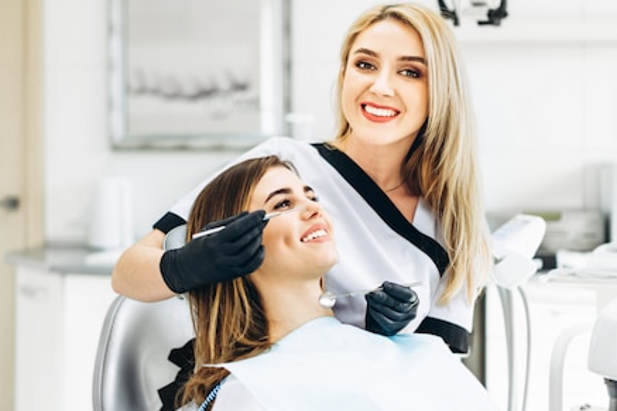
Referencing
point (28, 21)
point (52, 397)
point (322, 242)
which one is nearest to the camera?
point (322, 242)

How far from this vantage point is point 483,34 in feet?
9.28

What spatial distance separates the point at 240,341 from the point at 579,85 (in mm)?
2011

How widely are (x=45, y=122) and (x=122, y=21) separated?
1.55 ft

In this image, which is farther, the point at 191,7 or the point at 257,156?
the point at 191,7

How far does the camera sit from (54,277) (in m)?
2.60

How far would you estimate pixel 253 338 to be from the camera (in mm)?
1284

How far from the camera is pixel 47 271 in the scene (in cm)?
262

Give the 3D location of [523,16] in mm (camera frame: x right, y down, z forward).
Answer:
(724, -638, 2894)

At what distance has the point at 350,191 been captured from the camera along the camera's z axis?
144 cm

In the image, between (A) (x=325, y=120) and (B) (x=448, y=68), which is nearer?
(B) (x=448, y=68)

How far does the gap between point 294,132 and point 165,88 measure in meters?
0.50

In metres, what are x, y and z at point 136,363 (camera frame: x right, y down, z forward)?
(-0.28, 0.25, 1.38)

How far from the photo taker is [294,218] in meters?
1.27

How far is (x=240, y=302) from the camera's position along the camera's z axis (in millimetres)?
1281

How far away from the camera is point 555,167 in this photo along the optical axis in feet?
9.53

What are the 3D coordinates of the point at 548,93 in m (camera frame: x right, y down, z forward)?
(0.81, -0.38, 2.90)

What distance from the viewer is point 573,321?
2.36 m

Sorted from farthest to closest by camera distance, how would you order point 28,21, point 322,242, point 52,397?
1. point 28,21
2. point 52,397
3. point 322,242

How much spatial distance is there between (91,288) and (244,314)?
1.42 meters

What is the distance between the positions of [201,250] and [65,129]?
7.14ft

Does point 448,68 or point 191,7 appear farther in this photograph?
point 191,7

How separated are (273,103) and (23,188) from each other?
1011 mm
